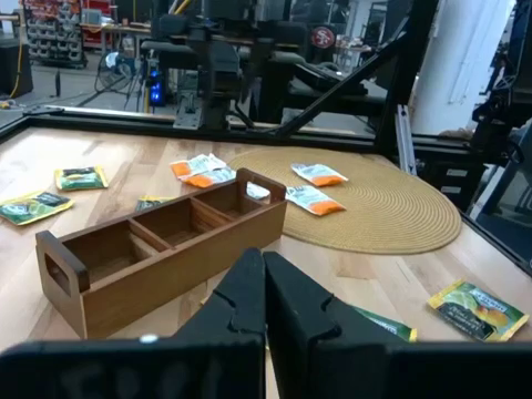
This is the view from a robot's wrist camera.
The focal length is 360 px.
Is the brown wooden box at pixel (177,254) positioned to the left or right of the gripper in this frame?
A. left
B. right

A

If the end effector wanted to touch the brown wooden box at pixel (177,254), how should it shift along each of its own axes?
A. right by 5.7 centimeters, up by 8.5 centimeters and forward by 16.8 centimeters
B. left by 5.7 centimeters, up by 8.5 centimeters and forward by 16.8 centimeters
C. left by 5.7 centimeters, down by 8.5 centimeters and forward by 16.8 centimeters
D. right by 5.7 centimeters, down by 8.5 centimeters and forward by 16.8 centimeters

C

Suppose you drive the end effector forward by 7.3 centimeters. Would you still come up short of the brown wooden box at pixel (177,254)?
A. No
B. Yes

B

